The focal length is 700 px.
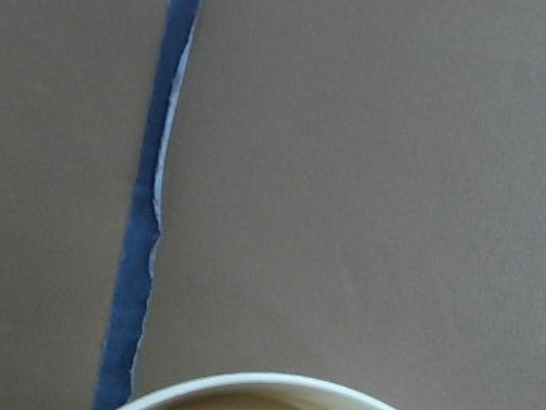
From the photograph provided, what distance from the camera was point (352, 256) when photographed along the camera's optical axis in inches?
7.85

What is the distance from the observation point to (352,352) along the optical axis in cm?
19.6

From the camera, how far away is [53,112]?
0.191m

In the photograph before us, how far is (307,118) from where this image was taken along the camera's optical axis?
202 mm

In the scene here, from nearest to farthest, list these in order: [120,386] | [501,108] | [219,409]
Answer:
[219,409], [120,386], [501,108]

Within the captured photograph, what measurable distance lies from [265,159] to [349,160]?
0.024 m

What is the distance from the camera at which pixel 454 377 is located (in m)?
0.200

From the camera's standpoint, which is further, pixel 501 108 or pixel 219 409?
pixel 501 108

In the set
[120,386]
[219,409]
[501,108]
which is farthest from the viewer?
[501,108]

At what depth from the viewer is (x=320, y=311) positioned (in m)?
0.196

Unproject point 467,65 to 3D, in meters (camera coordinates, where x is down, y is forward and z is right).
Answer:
(-0.040, 0.211, 0.056)

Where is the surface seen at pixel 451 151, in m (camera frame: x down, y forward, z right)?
(-0.015, 0.208, 0.051)

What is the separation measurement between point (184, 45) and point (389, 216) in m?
0.076

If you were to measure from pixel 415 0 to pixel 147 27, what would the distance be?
3.08 inches

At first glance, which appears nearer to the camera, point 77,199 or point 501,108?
point 77,199

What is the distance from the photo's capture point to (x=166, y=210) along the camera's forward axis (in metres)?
0.193

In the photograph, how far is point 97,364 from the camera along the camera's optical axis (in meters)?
0.185

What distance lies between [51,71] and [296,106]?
70 millimetres

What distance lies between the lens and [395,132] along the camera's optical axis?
20.6 cm

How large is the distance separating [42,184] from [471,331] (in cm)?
12.8

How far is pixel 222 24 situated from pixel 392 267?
0.084 m

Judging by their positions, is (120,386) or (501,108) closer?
(120,386)

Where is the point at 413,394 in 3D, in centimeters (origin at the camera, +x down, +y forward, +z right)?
(5.3, 19.8, 3.9)
